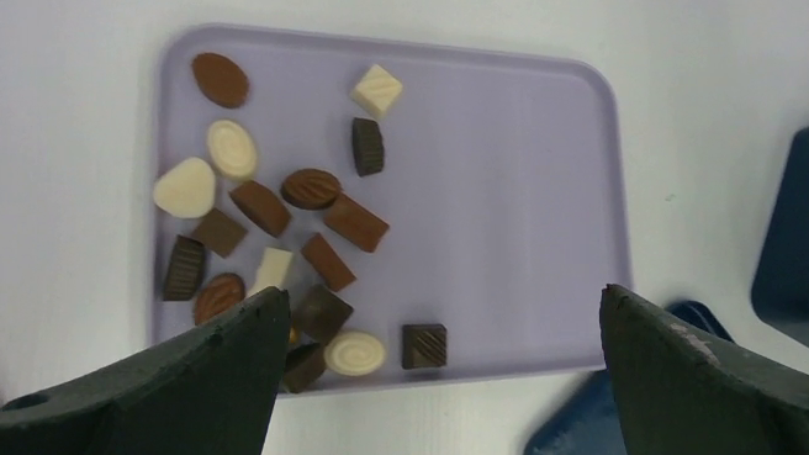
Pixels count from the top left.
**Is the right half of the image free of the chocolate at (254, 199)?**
Yes.

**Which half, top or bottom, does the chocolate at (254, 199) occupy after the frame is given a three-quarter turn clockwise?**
Bottom.

